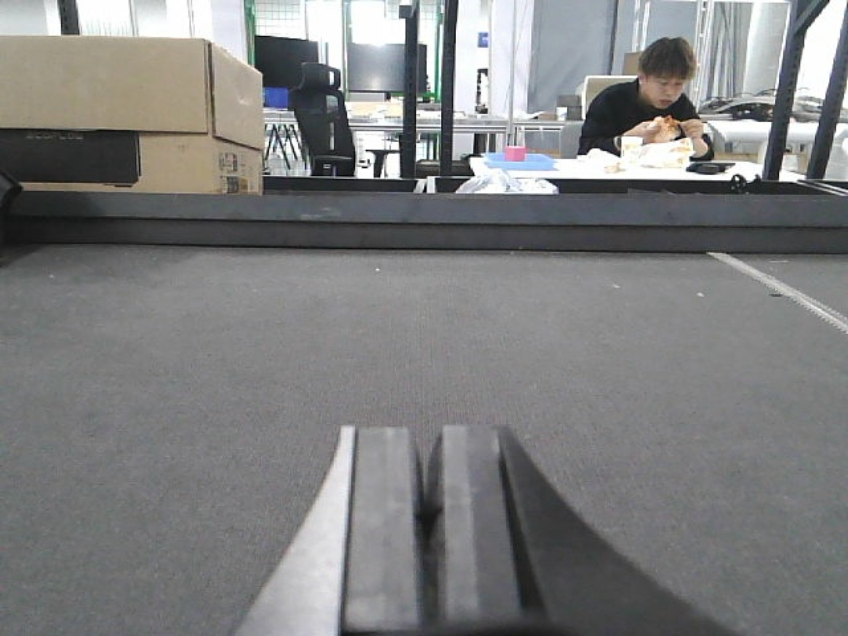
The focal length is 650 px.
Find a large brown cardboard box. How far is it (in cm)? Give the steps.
Location: (175, 105)
Edges: (129, 189), (132, 37)
Apparent span = √((132 - 129)² + (189 - 37)²) = 152 px
Real span ≈ 20.7 cm
Depth = focal length · real span / apparent span = 650 · 20.7 / 152 = 88.5 cm
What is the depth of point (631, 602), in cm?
7.0
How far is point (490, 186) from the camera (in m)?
1.633
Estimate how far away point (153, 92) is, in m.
0.912
